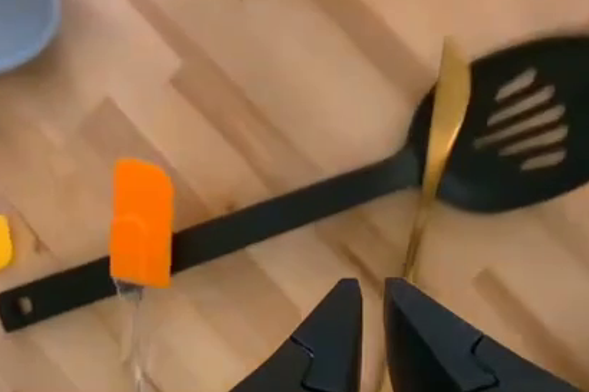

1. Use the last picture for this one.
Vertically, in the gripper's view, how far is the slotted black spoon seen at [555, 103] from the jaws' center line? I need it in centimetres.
Up: 3.1 centimeters
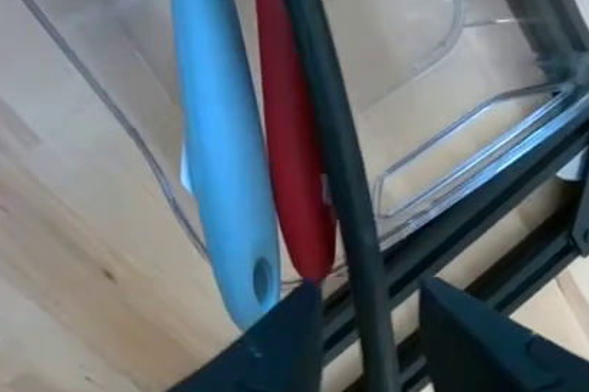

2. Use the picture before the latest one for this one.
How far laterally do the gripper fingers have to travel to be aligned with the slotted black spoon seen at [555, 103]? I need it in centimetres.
Right: 9.0 centimeters
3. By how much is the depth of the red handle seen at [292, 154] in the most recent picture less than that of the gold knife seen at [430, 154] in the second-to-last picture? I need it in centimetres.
10.6 centimeters
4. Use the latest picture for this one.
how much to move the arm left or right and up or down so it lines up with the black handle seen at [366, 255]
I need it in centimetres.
Left: 0.4 centimeters, up: 1.5 centimeters
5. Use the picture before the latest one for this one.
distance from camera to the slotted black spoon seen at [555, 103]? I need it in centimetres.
21.3 centimeters
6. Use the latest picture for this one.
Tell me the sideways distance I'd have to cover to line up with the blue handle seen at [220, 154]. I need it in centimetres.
Left: 3.8 centimeters
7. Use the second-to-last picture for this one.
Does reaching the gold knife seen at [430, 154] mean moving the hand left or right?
Right
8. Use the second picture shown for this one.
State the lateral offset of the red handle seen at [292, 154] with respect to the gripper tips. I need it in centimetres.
Left: 2.1 centimeters
